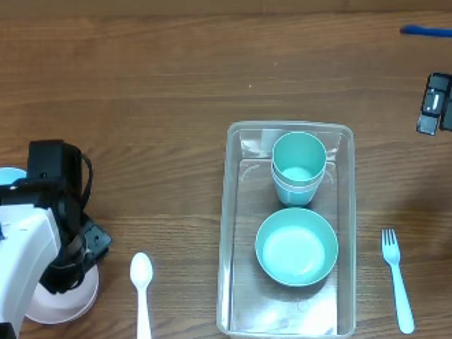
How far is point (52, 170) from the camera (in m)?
0.690
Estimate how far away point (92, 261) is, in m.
0.798
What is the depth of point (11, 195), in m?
0.613
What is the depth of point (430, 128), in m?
0.699
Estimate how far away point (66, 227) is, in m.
0.648
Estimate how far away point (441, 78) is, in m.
0.697
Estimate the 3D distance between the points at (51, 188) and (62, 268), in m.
0.173
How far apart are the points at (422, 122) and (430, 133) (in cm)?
1.5
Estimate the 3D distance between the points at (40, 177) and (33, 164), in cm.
1.9
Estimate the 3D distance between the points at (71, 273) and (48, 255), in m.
0.193
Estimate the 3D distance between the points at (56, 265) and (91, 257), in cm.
5.0
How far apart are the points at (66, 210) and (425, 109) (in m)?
0.400
